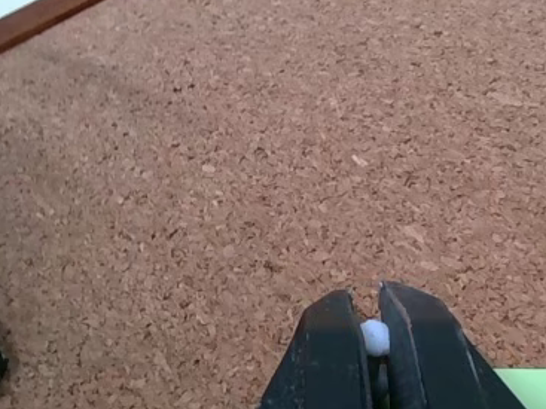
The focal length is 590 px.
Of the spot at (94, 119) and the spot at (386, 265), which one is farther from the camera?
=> spot at (94, 119)
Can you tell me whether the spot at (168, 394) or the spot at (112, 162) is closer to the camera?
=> spot at (168, 394)
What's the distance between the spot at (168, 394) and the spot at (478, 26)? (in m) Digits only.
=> 0.131
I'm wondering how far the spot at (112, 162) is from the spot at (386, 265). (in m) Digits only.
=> 0.075
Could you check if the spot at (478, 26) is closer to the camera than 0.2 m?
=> yep
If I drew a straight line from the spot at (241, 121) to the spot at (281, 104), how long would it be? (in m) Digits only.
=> 0.011
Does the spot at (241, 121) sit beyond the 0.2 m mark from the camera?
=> nope
